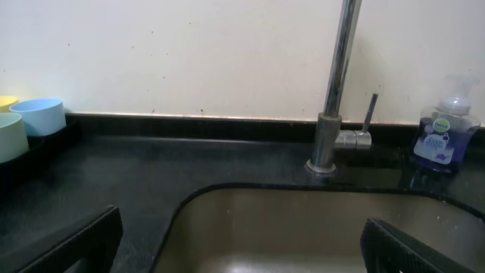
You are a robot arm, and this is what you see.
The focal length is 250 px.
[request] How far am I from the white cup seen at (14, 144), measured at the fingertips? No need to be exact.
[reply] 44 cm
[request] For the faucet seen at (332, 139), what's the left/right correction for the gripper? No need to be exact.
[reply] 14 cm to the right
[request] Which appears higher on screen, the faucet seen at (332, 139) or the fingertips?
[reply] the faucet seen at (332, 139)
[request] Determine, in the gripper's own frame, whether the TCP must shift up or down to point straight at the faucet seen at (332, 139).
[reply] down
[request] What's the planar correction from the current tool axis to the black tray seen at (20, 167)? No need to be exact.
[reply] 34 cm to the left / 15 cm down
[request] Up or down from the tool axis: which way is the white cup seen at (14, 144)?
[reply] down
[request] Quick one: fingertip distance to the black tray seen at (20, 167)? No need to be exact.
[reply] 44 cm
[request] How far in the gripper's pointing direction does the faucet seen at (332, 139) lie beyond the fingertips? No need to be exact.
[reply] 28 cm
